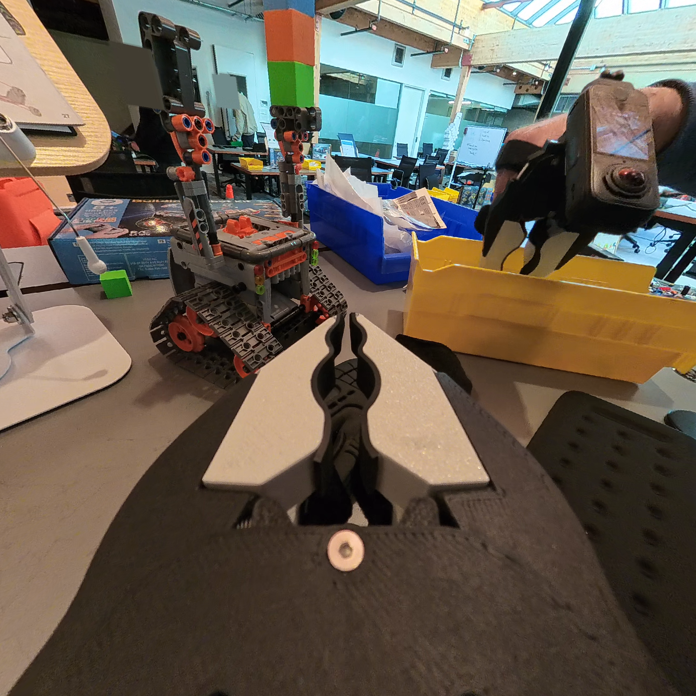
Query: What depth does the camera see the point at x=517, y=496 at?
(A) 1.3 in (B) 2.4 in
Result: (B)
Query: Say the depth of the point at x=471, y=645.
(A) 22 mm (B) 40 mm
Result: (B)
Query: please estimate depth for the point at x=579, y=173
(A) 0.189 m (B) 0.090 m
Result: (A)
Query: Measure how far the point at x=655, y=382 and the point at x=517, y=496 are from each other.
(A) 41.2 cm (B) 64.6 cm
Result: (A)
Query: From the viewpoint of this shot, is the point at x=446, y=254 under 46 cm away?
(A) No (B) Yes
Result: (B)
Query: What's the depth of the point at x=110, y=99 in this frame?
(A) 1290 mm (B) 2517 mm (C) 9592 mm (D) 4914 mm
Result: (D)
